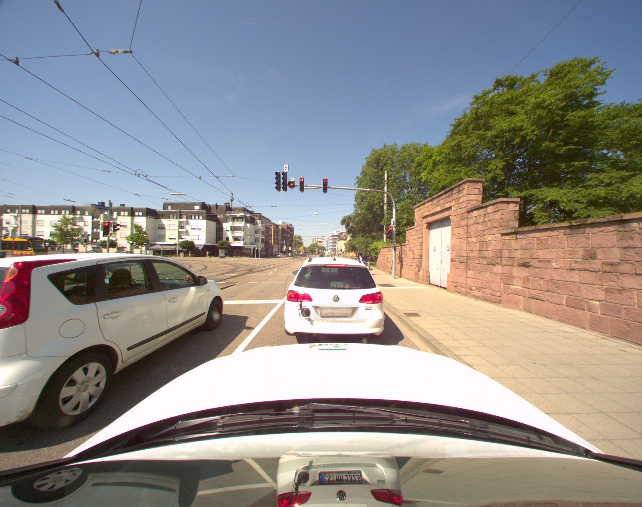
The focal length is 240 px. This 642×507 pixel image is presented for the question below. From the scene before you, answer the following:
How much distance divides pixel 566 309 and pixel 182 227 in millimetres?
75237

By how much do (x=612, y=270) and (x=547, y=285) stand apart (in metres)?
1.22

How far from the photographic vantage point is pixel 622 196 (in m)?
9.24

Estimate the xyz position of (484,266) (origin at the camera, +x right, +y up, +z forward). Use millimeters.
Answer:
(4645, -423, 7022)

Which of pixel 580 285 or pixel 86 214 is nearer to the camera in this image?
pixel 580 285

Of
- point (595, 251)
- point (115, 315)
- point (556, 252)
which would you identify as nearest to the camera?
point (115, 315)

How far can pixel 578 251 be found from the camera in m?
4.45

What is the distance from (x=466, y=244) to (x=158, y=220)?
76408mm

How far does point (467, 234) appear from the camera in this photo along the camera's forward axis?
26.0ft

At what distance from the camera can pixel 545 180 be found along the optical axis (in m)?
14.4

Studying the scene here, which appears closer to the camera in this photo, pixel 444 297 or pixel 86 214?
pixel 444 297

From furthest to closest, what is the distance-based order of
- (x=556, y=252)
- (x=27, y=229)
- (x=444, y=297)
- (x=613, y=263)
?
(x=27, y=229) → (x=444, y=297) → (x=556, y=252) → (x=613, y=263)

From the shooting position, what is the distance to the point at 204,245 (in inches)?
2566

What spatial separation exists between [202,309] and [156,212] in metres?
75.8

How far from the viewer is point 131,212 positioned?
61.5 m

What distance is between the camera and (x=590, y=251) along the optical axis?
4244 millimetres

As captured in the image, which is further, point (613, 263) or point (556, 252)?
point (556, 252)

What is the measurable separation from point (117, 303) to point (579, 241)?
7230 millimetres

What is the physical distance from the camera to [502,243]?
6348 mm

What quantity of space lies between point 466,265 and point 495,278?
1.37 m

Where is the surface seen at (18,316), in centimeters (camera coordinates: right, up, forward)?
(-242, -51, 190)

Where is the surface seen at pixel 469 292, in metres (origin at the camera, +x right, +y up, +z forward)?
(4.65, -1.31, 7.75)

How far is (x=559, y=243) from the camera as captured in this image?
4818 mm
